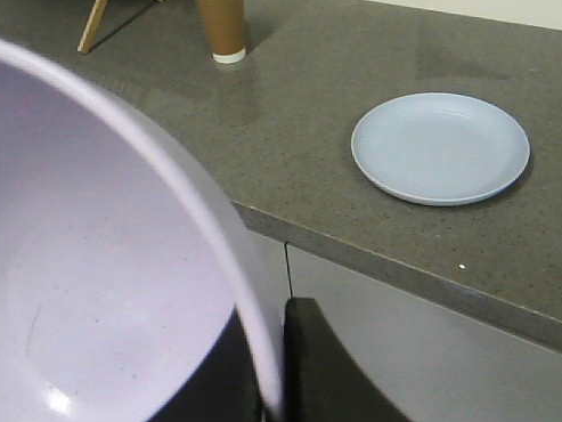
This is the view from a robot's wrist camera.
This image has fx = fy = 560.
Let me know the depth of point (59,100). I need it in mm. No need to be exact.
Around 125 mm.
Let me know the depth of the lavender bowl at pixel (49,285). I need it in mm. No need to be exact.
Around 161 mm.
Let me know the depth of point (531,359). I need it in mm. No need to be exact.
Around 645 mm.
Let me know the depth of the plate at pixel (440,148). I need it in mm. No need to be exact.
Around 764 mm.
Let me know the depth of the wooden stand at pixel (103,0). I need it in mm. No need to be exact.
Around 1061 mm.
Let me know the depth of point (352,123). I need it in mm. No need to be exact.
Around 836 mm.
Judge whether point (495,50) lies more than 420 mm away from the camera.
Yes.
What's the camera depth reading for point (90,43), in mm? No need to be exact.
Around 1095 mm.
